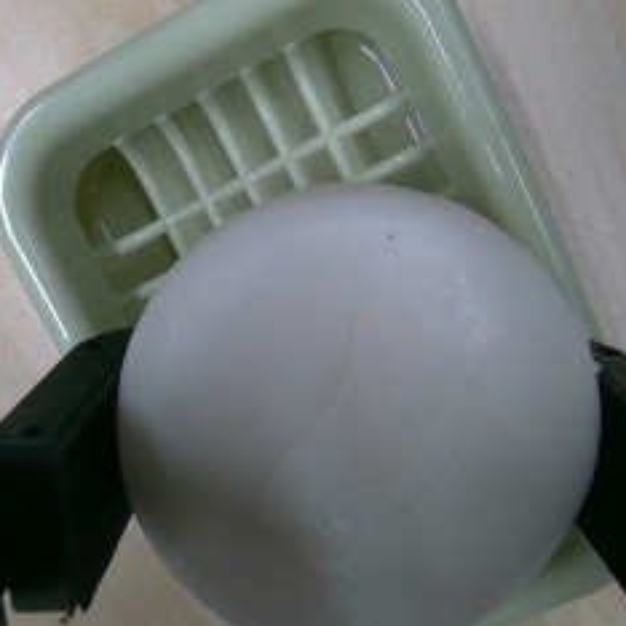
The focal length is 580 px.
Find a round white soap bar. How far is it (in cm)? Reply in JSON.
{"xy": [359, 394], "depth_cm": 6.6}
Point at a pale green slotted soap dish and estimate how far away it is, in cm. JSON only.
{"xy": [266, 100], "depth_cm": 10.6}
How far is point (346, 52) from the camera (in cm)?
10.9
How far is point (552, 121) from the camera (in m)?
0.119
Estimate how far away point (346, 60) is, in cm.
10.9
